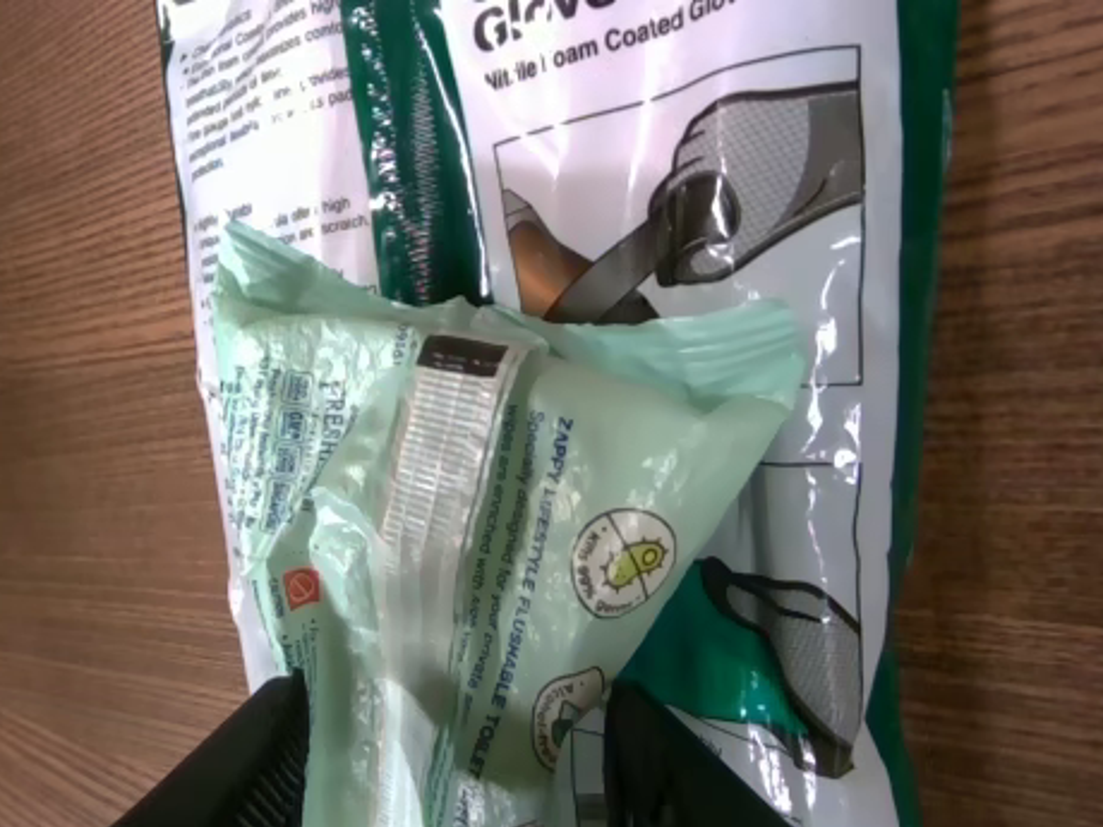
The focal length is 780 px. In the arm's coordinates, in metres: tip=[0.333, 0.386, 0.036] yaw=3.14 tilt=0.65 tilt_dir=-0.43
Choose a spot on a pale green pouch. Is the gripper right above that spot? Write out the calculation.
Pale green pouch: pixel (487, 576)
Where the gripper would land: (453, 715)
Offset right in the picture ≈ 0.005 m
Offset up in the picture ≈ 0.019 m
Picture right, in the arm's axes = (cos(yaw), sin(yaw)) = (cos(3.14), sin(3.14)) = (-1.000, 0.002)
Picture up, in the arm's axes = (-sin(yaw), cos(yaw)) = (-0.002, -1.000)
Move = offset right × picture right + offset up × picture up = 0.005 × (-1.000, 0.002) + 0.019 × (-0.002, -1.000) = (-0.005, -0.019) m
Goal = tip + move = (0.333, 0.386) + (-0.005, -0.019) = (0.328, 0.367) m
Length of the move = √((-0.005)² + (-0.019)²) = 0.01965 m
Lined up (within 0.02 m)? 0.01965 < 0.02, so yes
